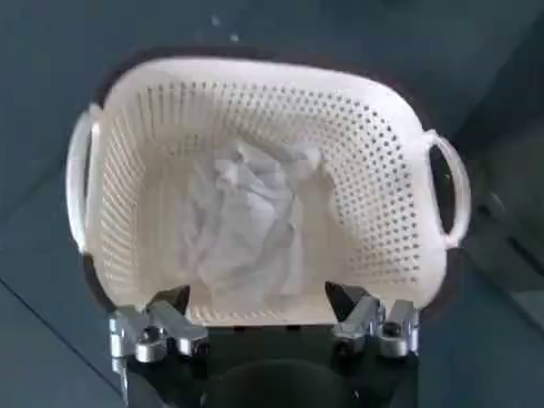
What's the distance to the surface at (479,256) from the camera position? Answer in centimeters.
About 67.4 cm.
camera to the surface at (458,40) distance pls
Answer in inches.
About 32.8 in.
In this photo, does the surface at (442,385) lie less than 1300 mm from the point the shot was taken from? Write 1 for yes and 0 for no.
1
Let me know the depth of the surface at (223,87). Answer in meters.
About 0.458 m.
